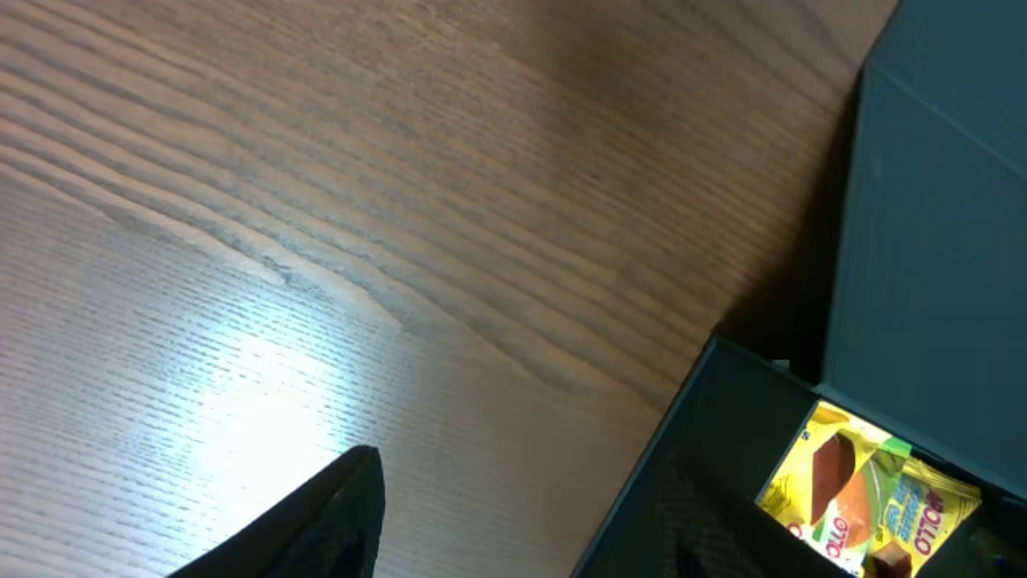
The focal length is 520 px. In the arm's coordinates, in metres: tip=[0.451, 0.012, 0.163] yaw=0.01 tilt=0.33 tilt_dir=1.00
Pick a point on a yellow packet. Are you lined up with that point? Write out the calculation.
Yellow packet: at (933, 503)
Spot straight below the gripper: (451, 295)
Gap right in the picture: about 0.271 m
Gap up in the picture: about -0.122 m
Picture right, in the arm's axes = (cos(yaw), sin(yaw)) = (cos(0.01), sin(0.01)) = (1.000, 0.010)
Picture up, in the arm's axes = (-sin(yaw), cos(yaw)) = (-0.010, 1.000)
Move = gap right * picture right + gap up * picture up = 0.271 * (1.000, 0.010) + (-0.122) * (-0.010, 1.000) = (0.272, -0.119) m
Goal = tip + move = (0.451, 0.012) + (0.272, -0.119) = (0.723, -0.107) m
Length of the move = sqrt(0.272^2 + (-0.119)^2) = 0.297 m
Lined up (within 0.02 m)? 0.297 >= 0.02, so no
